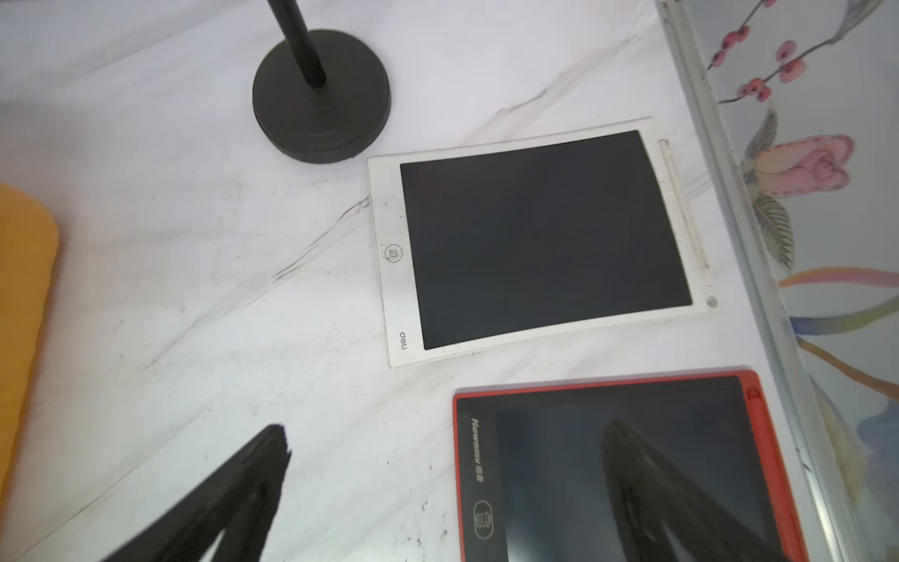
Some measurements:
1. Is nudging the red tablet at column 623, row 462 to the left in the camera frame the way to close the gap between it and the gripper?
Yes.
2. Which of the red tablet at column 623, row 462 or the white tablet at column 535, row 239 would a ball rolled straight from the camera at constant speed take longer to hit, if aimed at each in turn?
The white tablet.
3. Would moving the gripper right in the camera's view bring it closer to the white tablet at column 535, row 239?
Yes.
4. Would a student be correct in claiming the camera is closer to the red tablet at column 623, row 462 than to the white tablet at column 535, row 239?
Yes.
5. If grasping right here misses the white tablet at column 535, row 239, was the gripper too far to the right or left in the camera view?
Left.
